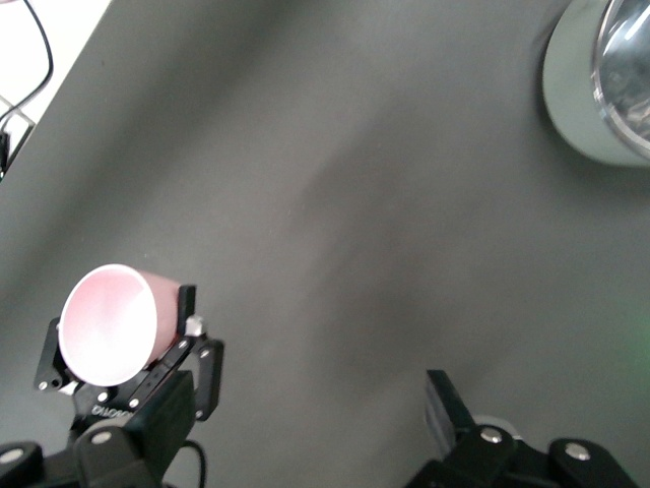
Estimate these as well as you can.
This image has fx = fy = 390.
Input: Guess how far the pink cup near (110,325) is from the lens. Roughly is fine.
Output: 29 centimeters.
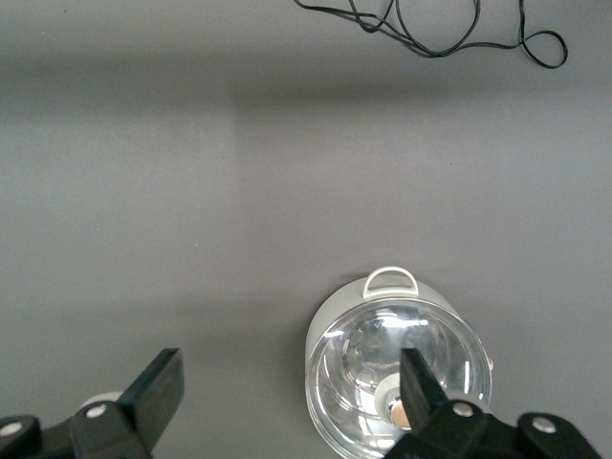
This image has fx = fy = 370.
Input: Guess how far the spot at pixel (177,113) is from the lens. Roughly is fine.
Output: 58 centimeters.
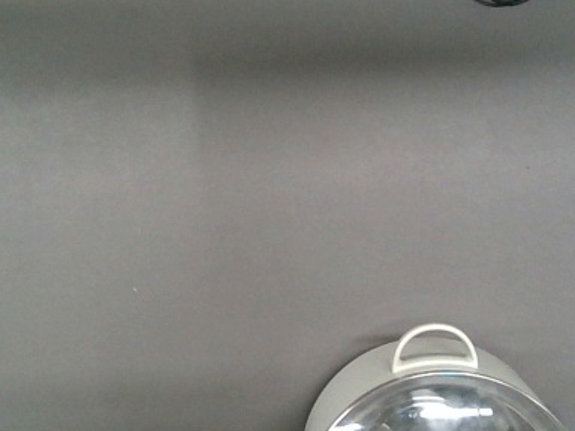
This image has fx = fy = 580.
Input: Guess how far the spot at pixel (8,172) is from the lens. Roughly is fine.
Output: 62 centimeters.
